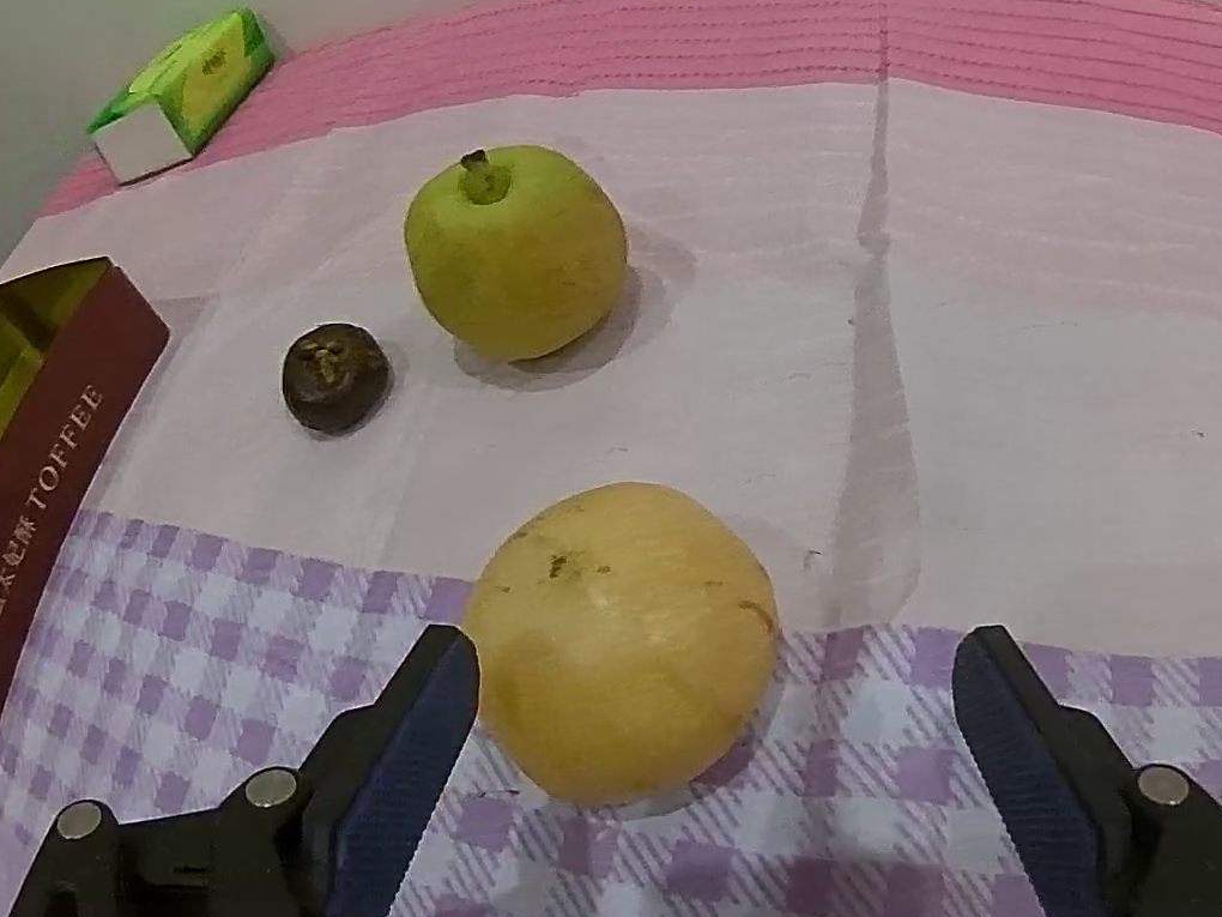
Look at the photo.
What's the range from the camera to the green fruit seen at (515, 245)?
I'd say 18.6 centimetres.
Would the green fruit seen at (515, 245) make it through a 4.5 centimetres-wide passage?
no
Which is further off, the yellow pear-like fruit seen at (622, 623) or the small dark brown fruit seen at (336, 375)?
The small dark brown fruit is more distant.
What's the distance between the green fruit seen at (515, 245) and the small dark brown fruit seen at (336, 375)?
Around 8.0 centimetres.
